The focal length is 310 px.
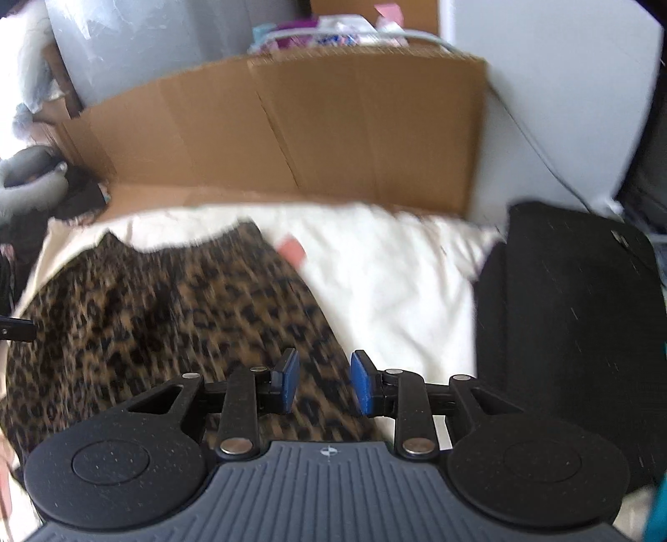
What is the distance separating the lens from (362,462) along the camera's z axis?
0.169ft

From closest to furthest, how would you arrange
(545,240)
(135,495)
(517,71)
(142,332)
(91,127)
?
(135,495), (517,71), (545,240), (142,332), (91,127)

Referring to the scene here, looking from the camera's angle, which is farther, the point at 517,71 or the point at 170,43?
the point at 170,43

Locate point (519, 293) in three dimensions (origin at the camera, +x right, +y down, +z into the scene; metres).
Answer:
(0.171, 0.010, 0.243)

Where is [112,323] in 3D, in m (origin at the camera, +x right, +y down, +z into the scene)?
(-0.265, 0.050, 0.307)

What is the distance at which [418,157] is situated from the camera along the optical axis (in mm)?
300

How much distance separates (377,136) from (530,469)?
316 millimetres

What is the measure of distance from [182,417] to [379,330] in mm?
235

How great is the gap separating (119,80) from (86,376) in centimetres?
51.2

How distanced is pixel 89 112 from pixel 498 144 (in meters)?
0.753

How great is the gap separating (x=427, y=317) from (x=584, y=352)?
0.504 feet

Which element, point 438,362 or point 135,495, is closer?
point 135,495

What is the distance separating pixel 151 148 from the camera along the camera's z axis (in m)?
0.476

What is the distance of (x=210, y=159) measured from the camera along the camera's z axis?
443 mm

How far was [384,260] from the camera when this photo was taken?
0.319 meters

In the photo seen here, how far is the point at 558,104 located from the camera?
198 mm

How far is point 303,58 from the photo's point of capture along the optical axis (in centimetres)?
23.5

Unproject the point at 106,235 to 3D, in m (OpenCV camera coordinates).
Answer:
(-0.364, -0.077, 0.402)

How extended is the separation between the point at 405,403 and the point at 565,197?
0.342 m

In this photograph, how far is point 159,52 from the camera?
1.101 ft

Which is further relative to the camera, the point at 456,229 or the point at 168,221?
the point at 168,221

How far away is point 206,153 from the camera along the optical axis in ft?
1.428

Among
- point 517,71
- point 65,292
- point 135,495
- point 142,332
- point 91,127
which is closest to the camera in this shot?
point 135,495
